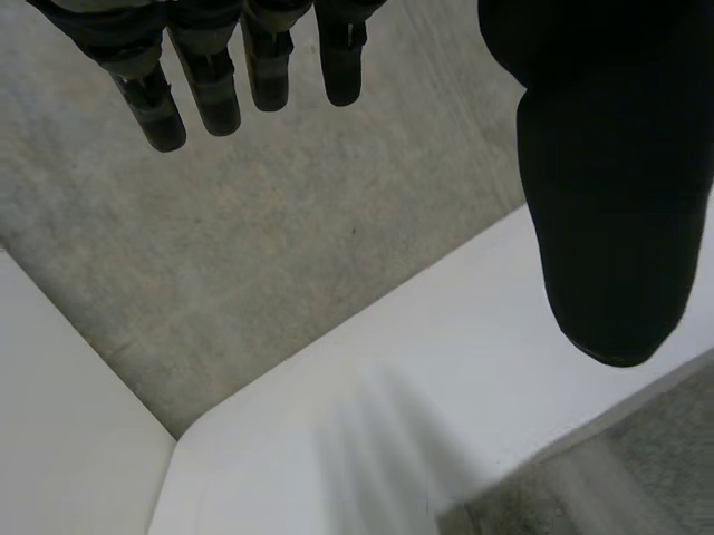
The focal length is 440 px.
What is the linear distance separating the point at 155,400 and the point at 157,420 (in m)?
0.03

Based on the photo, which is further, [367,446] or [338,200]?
[338,200]

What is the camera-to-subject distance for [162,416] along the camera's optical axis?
59.4 centimetres

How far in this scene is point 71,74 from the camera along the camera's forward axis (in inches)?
19.05

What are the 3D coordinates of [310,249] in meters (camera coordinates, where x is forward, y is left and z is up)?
(0.584, 0.063, 0.029)

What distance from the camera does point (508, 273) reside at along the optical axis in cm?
49.3

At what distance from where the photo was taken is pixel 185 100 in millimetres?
512

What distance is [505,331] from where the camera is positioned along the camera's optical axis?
1.331 ft

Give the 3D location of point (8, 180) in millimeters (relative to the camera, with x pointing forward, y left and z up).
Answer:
(495, 399, 104)

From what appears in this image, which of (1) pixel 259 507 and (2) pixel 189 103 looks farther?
(2) pixel 189 103

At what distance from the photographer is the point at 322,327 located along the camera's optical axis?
610 millimetres

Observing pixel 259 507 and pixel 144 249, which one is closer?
pixel 259 507

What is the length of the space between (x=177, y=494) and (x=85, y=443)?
10.7 cm

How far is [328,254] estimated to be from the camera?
59.1 centimetres

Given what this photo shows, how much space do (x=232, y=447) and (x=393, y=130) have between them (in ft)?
1.41

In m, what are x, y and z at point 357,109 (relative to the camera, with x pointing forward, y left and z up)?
(0.555, 0.001, 0.205)

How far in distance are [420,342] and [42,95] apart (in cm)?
49.8

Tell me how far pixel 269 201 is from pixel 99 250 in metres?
0.21

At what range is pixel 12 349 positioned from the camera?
1.367 ft

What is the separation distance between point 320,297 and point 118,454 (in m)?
0.29

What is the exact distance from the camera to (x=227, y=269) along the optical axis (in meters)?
0.57
